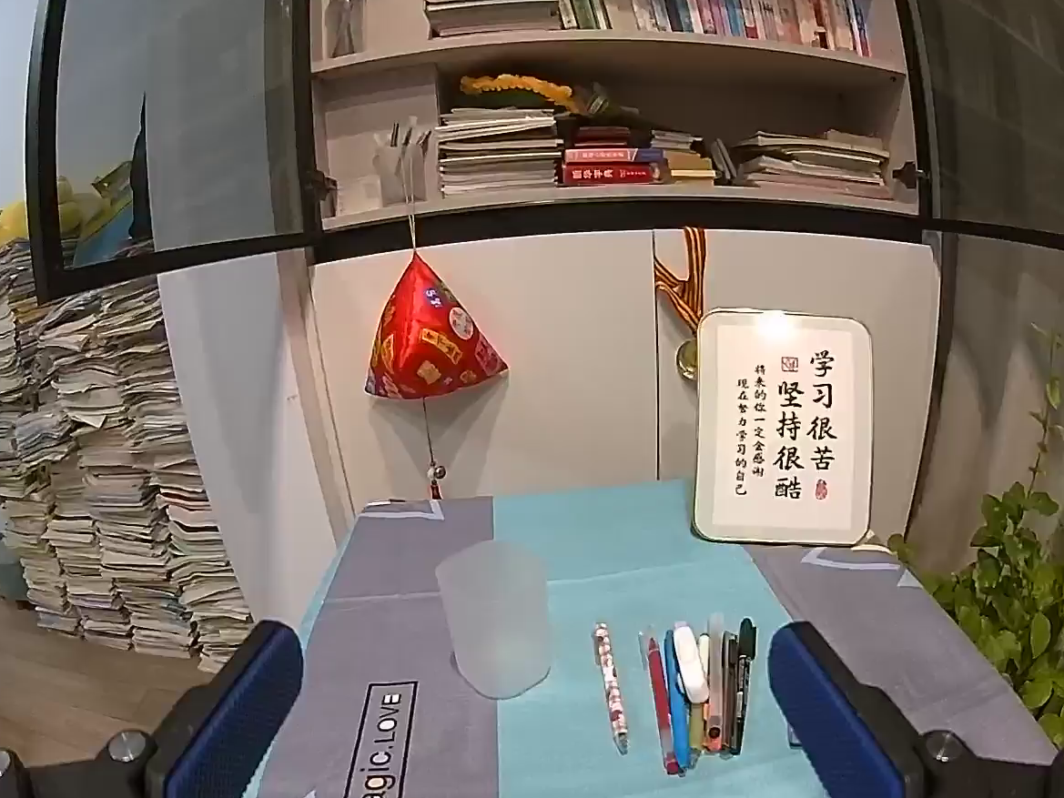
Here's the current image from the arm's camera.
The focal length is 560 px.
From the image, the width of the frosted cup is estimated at 3 inches.
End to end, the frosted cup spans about 4 inches.
